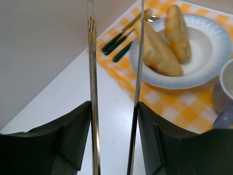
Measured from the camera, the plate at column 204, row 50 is 12 inches away.
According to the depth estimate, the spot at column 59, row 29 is 15 inches from the camera.
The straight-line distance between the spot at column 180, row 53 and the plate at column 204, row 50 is 2 inches.
